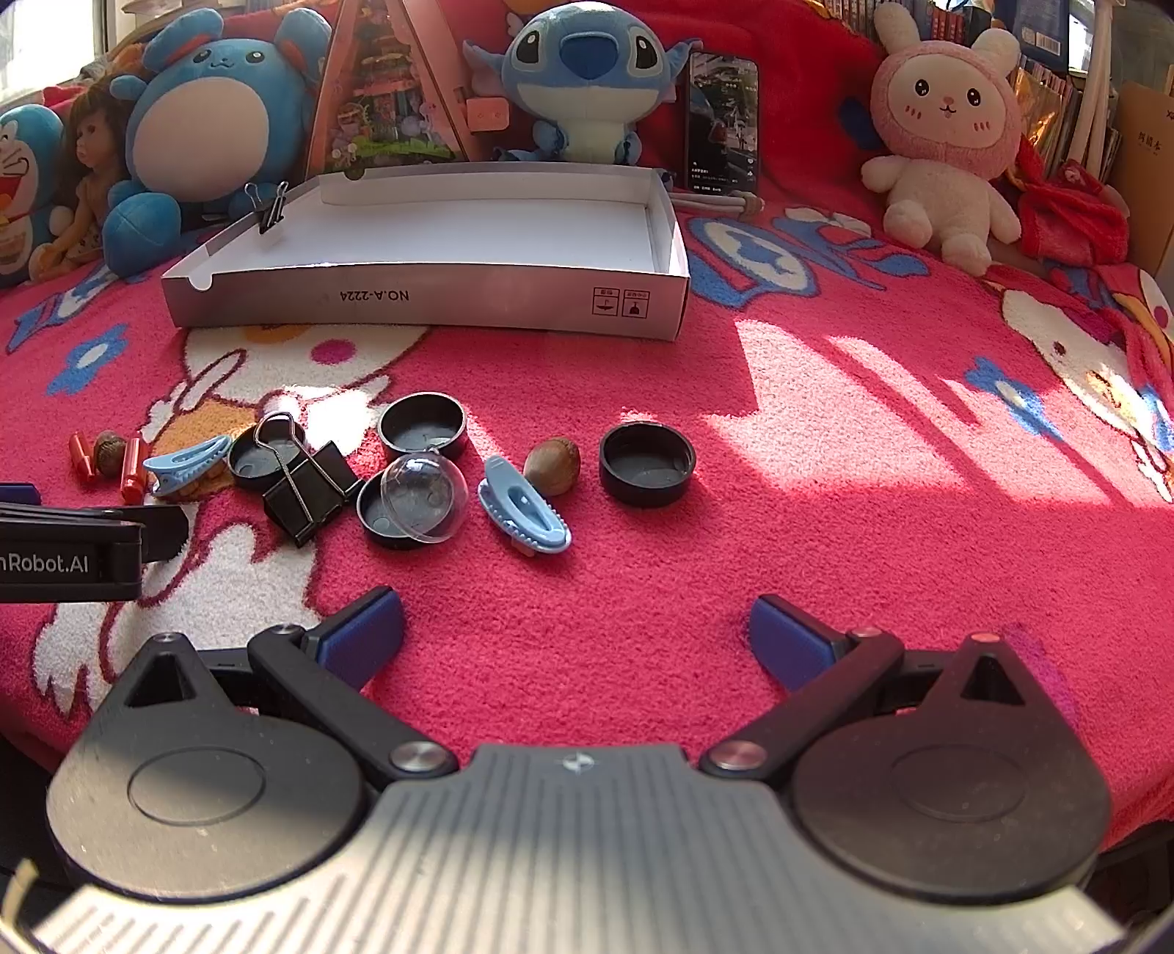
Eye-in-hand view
Input: If this picture were rotated 180 degrees, would the phone end up to the left or right of the black binder clip @ (x=320, y=485)? Return JSON.
Output: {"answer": "left"}
Input: Measuring in pixels up from the bottom edge of the photo, is the phone at a greater height than the light blue clip @ (x=507, y=494)? Return JSON.
Output: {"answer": "yes"}
Input: With fake shallow focus locked on the nearest part of the scene, which of the light blue clip @ (x=507, y=494) or the phone would look crisper? Return JSON.
Output: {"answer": "the light blue clip"}
Input: If I push the black binder clip @ (x=320, y=485) from its right side, will it move away from the centre or toward the centre of the photo? Return JSON.
Output: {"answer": "away from the centre"}
Input: If a person described the light blue clip @ (x=507, y=494) as being to the left of the phone here, did they get it right? Return JSON.
Output: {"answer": "yes"}
